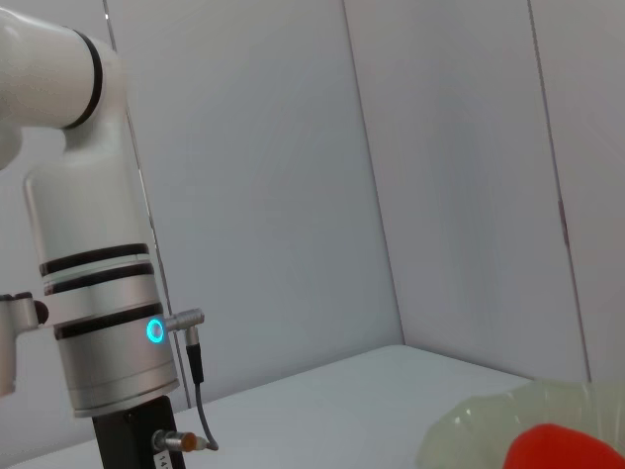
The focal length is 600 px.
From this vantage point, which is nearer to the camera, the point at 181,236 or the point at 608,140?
the point at 608,140

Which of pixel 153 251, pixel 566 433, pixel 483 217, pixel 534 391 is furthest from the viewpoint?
pixel 153 251

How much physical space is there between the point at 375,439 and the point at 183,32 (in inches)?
23.66

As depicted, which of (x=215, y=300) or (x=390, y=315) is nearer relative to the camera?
(x=215, y=300)

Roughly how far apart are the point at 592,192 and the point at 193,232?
0.52 m

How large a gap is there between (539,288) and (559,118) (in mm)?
191

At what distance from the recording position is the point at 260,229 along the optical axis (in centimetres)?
89.7

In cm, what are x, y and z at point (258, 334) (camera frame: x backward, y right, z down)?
(-89.7, -8.1, 15.0)

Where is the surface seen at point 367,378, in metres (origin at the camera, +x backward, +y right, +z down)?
(-0.832, 0.076, 0.200)

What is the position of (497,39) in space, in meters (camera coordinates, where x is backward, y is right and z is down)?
(-0.656, 0.202, -0.213)

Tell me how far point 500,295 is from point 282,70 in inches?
18.04

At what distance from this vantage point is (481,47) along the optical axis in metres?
0.68

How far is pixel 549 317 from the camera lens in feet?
2.19

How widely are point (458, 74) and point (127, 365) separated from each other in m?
0.54

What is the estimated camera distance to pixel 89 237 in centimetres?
36.4

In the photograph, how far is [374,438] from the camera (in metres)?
0.63

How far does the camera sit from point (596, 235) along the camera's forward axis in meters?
0.59

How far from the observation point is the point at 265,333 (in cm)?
90.1

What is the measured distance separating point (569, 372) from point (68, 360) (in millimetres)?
524

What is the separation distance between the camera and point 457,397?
70.6 centimetres

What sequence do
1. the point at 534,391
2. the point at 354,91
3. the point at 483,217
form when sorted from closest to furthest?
the point at 534,391 < the point at 483,217 < the point at 354,91

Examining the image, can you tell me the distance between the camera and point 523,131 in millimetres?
646

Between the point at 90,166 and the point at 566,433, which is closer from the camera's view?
the point at 90,166
